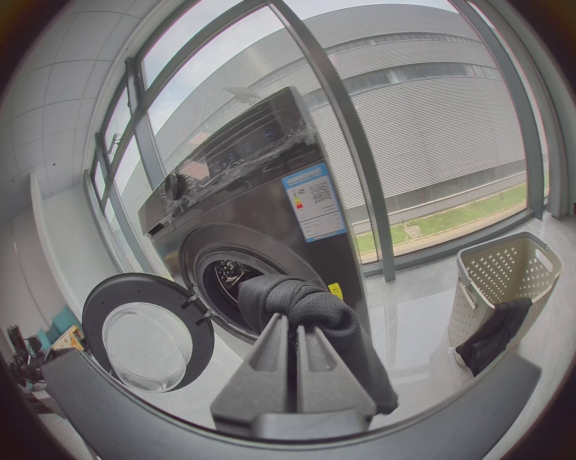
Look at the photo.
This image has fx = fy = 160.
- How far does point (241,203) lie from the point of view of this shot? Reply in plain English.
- 258 millimetres or so.
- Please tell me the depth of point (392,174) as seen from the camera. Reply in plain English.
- 664 millimetres.
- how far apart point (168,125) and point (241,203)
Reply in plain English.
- Around 1484 millimetres, point to point.
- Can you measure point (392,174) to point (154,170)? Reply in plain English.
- 1738 millimetres
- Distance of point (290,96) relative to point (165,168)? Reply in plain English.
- I'd say 1530 millimetres.
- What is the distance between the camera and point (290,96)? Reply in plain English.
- The camera is 176 millimetres from point (290,96).
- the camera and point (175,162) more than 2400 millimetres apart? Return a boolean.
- false
